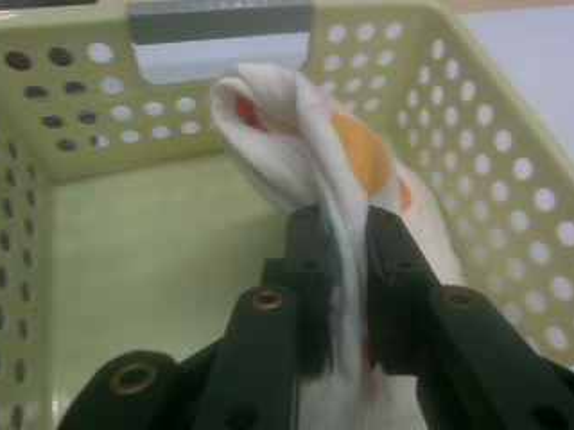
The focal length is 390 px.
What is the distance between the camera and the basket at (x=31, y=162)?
about 18.4 centimeters
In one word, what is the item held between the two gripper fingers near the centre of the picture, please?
Cloth
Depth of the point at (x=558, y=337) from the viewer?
about 14.5 centimeters
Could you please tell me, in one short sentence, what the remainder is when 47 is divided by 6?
The remainder is 5.
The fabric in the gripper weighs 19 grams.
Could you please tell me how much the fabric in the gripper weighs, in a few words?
19 grams
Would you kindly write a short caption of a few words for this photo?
Gripper holding fabric over a basket
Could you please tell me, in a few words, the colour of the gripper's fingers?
Black
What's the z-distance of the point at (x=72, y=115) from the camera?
about 18.1 centimeters
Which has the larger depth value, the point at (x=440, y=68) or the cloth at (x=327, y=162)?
the point at (x=440, y=68)
